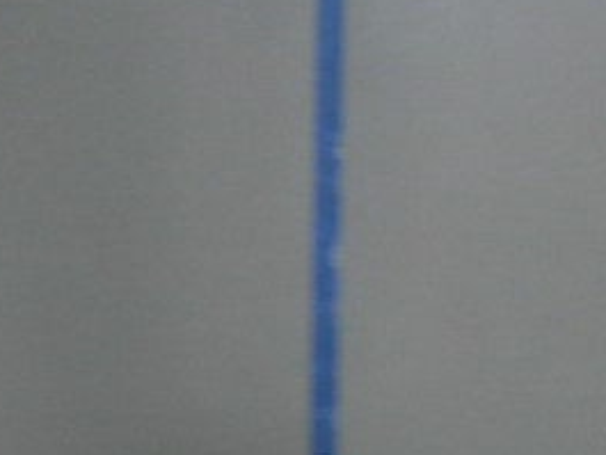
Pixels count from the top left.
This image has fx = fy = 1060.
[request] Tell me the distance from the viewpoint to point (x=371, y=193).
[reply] 38.5 cm
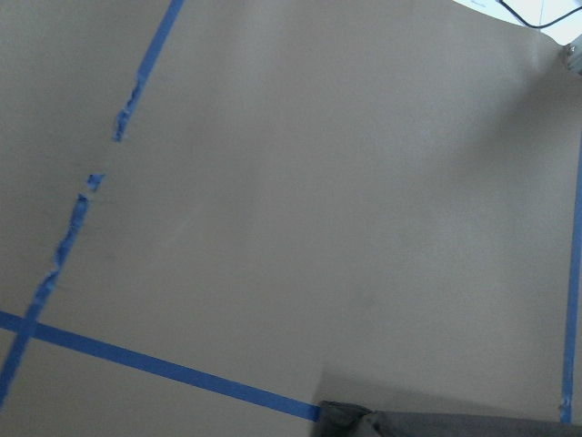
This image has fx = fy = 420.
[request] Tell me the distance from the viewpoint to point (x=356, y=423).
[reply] 34.1 cm
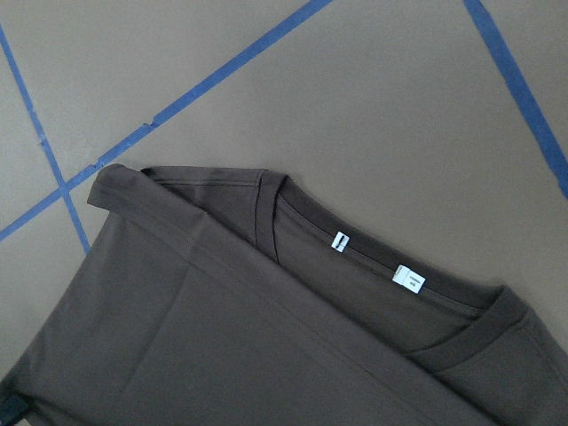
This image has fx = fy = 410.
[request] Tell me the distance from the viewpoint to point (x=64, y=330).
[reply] 41.5 cm
